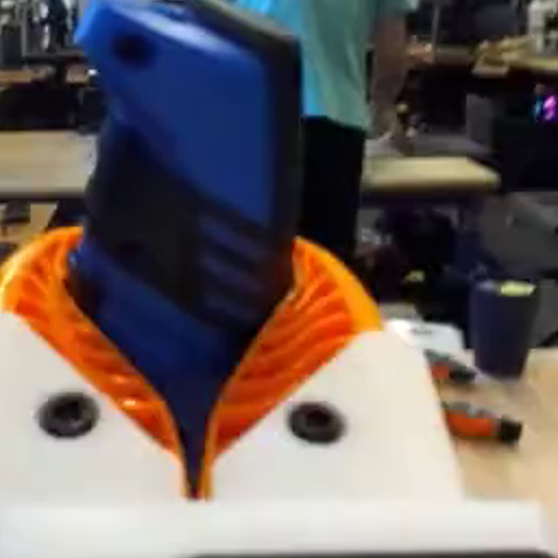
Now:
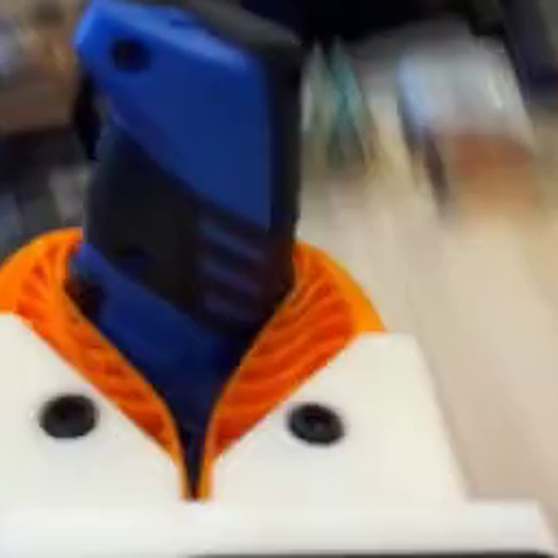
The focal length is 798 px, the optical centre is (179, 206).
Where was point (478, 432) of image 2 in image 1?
out of view
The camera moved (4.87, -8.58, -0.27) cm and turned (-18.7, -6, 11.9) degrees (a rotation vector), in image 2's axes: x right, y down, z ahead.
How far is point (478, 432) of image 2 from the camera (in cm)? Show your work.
Match in image 1: out of view, so can't triangulate
Estimated depth ≈ 52.7 cm
